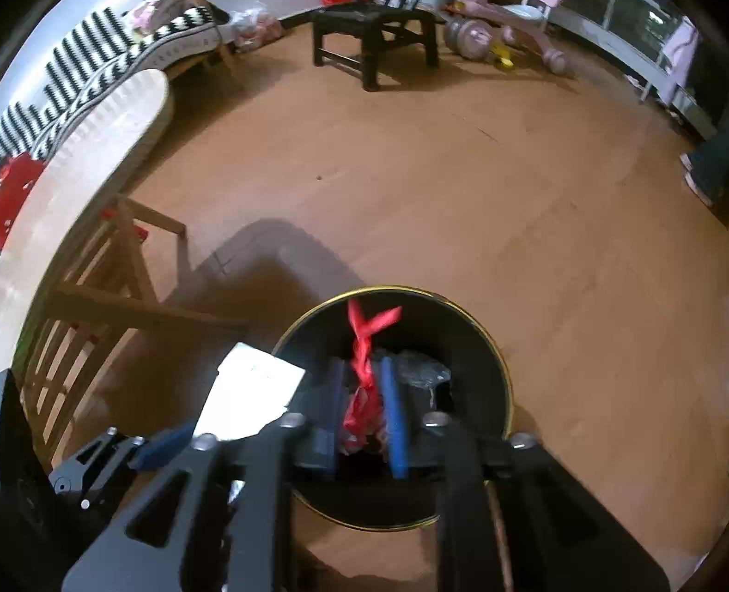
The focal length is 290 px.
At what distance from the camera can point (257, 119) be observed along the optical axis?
0.807 metres

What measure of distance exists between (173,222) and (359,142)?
0.560 meters

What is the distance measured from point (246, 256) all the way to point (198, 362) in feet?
0.885

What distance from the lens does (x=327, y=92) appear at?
818mm

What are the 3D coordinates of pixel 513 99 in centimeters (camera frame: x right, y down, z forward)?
(55.3, -73.1, 75.1)

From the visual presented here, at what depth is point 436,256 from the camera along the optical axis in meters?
0.570

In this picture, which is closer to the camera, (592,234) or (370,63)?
(592,234)

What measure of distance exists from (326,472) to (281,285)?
21.69 inches

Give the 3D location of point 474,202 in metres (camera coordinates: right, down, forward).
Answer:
(0.258, -0.222, 0.608)

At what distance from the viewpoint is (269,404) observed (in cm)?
12.9

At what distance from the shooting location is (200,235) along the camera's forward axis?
2.159ft

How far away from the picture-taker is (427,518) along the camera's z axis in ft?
0.671

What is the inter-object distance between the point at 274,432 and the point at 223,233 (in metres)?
0.695

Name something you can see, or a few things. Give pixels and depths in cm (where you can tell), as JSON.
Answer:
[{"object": "light wooden table", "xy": [87, 147]}, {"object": "bin", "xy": [502, 364], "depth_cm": 24.6}, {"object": "red twisted wrapper", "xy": [363, 364]}, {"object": "striped sofa", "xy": [87, 72]}]

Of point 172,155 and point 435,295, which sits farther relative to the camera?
point 172,155

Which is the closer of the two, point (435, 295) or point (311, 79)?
point (435, 295)

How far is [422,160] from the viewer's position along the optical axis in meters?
0.660

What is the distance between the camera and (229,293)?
591 millimetres
